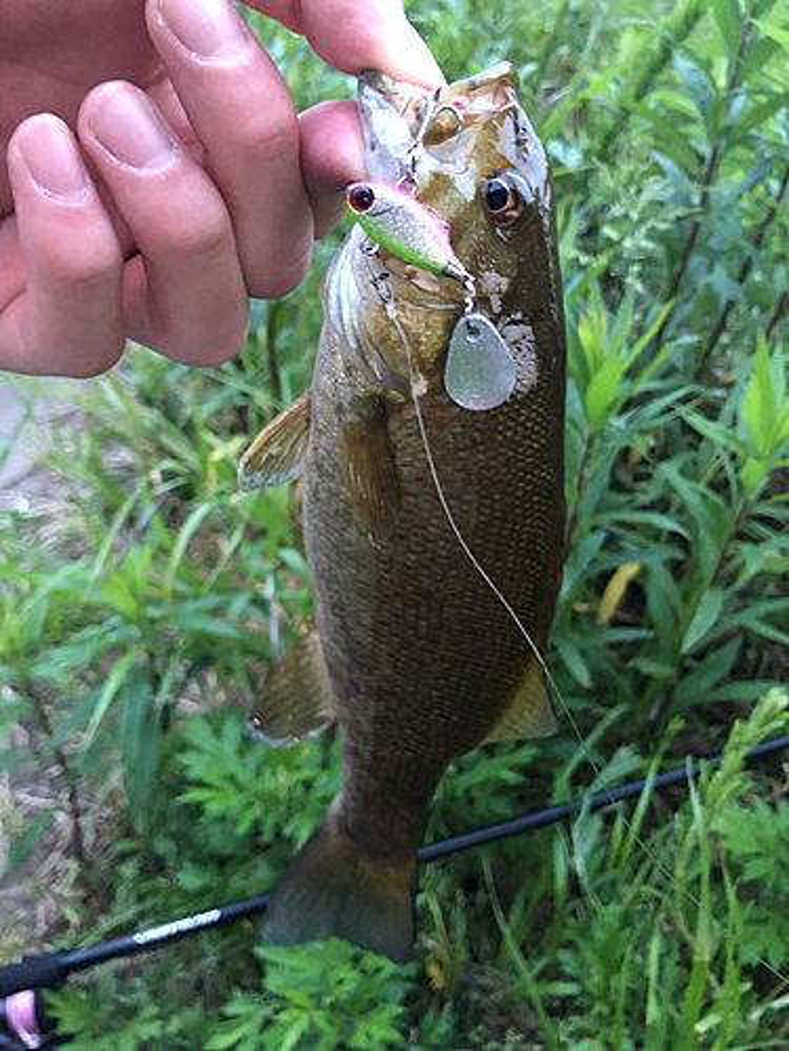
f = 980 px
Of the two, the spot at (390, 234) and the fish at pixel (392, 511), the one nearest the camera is the spot at (390, 234).
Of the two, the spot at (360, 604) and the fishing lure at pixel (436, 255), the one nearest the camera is the fishing lure at pixel (436, 255).
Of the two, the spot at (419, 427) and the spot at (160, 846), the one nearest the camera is the spot at (419, 427).
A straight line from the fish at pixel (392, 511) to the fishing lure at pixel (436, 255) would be 7.9 centimeters long.
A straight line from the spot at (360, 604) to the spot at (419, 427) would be 6.0 centimeters long.
